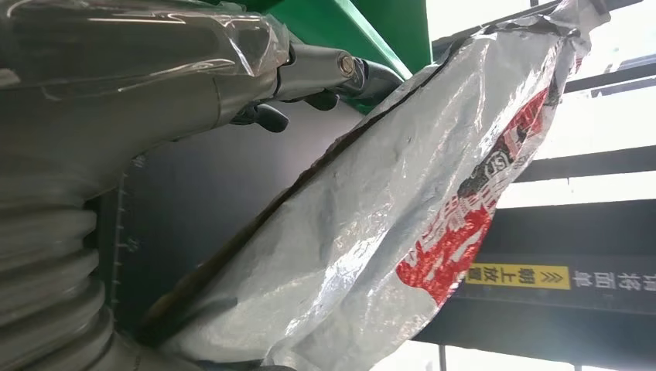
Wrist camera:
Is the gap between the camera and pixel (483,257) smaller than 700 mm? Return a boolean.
true

